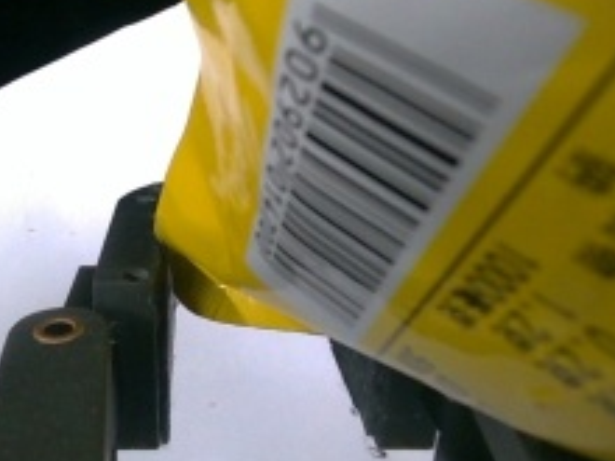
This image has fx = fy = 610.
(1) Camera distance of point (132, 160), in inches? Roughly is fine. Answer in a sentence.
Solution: The estimated depth of point (132, 160) from the camera is 12 inches.
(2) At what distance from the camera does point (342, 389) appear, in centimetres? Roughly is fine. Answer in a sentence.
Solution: The z-distance from the camera to point (342, 389) is 21 centimetres.
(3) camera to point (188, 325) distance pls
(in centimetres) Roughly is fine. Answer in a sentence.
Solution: Seen from the camera, point (188, 325) lies at a depth of 23 centimetres.
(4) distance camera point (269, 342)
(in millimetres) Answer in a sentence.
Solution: The depth of point (269, 342) is 228 millimetres.
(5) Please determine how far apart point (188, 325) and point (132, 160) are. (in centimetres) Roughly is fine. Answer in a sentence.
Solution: The straight-line distance between point (188, 325) and point (132, 160) is 10 centimetres.
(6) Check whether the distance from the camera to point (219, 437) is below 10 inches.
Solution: Yes.
